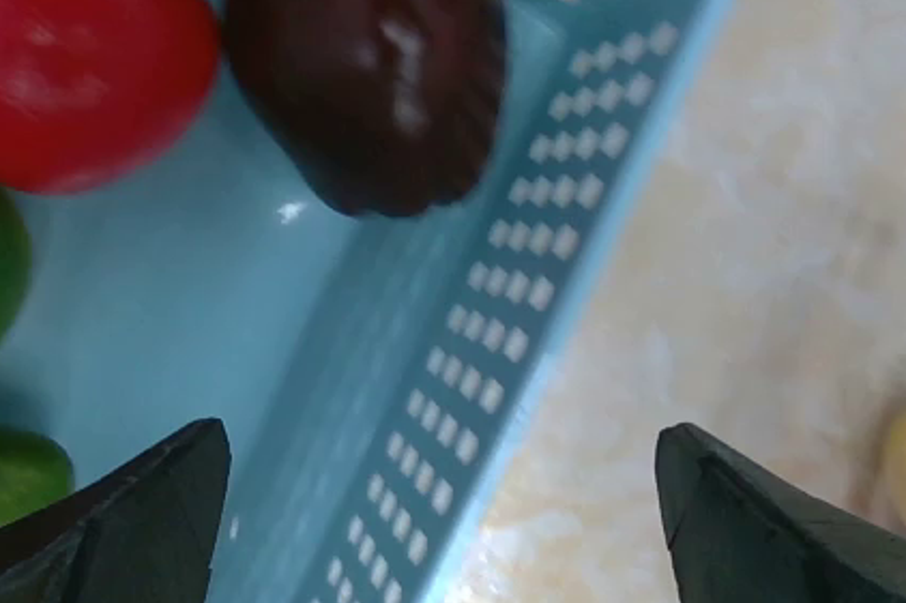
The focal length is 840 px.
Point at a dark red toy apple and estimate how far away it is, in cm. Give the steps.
Pixel: (368, 41)
Opposite edges: (248, 95), (502, 10)
Span in pixels = √((502 − 248)² + (95 − 10)²) = 268 px
Actual span ≈ 6.9 cm
Distance from the camera = focal length × actual span / span in pixels = 840 × 6.9 / 268 = 21.6 cm
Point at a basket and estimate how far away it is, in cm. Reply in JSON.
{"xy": [368, 357], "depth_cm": 28.0}
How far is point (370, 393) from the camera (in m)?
0.282
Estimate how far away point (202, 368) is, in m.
0.267
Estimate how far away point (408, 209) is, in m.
0.229
